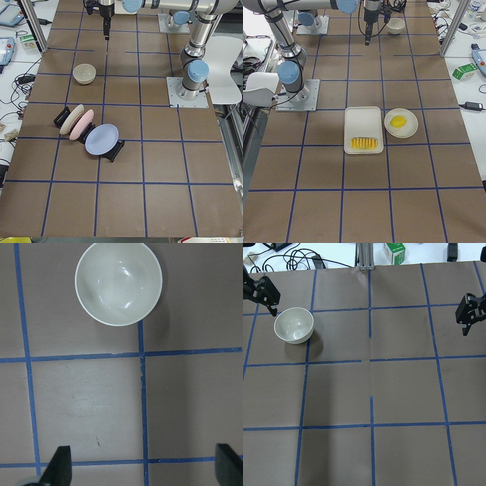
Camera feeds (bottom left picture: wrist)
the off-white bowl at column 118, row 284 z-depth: 466 mm
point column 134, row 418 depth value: 505 mm
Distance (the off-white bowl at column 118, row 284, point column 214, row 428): 363 mm
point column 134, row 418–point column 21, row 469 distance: 280 mm
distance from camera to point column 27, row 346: 487 mm
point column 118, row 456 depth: 518 mm
